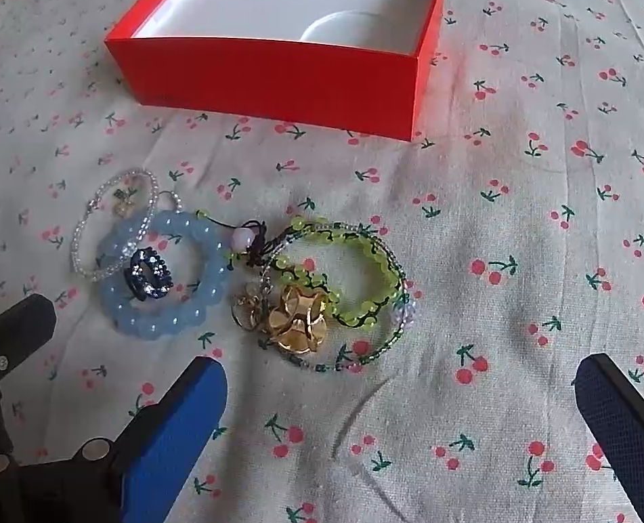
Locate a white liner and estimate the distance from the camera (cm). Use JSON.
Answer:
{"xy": [248, 8], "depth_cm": 21.2}

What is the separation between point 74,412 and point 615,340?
239 mm

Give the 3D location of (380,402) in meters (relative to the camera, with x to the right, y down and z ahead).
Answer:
(0.020, 0.052, 0.147)

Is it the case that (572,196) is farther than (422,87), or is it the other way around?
(422,87)

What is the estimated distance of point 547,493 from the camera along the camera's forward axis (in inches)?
4.55

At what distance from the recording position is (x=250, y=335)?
0.171m

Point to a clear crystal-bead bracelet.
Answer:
(93, 229)

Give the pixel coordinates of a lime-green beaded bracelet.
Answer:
[357, 281]

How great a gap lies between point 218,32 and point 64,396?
0.206m

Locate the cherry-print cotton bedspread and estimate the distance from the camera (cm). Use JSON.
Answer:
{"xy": [637, 183], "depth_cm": 16.3}

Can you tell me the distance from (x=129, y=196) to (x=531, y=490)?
22.9 cm

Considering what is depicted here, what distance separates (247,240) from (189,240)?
0.031 meters

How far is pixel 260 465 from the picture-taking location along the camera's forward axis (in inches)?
5.57

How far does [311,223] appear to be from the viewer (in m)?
0.180

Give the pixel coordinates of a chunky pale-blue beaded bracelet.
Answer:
[168,279]

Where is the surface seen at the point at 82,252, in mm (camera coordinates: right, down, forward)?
(-132, -3, 201)

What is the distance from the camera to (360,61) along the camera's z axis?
0.162m

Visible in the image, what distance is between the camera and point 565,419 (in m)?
0.130

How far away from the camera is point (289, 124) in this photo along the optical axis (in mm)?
217

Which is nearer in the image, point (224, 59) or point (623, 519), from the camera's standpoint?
point (623, 519)

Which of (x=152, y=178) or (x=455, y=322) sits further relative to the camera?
(x=152, y=178)

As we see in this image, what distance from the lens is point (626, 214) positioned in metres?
0.158
